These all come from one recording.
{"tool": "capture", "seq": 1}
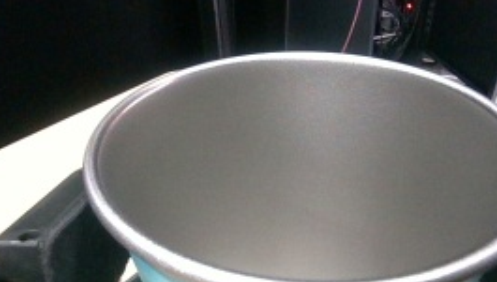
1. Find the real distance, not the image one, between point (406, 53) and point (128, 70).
Roughly 1.22 metres.
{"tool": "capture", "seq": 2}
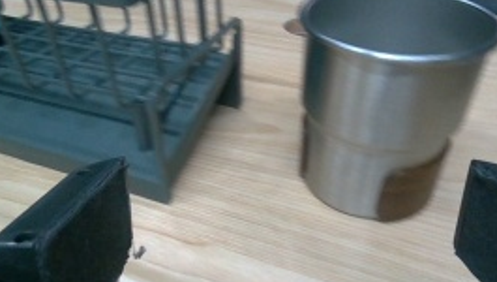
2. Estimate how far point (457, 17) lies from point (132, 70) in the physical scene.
Roughly 0.17 metres.
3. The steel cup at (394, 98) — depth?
Roughly 0.14 metres.
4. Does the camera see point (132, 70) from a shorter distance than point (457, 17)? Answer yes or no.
No.
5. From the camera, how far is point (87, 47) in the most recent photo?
Roughly 0.25 metres.
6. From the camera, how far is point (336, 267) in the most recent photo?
Roughly 0.17 metres.
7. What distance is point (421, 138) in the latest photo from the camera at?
Roughly 0.16 metres.
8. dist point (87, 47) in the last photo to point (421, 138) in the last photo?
Roughly 0.20 metres.
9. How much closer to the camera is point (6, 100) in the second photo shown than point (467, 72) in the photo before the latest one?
1.32 metres.
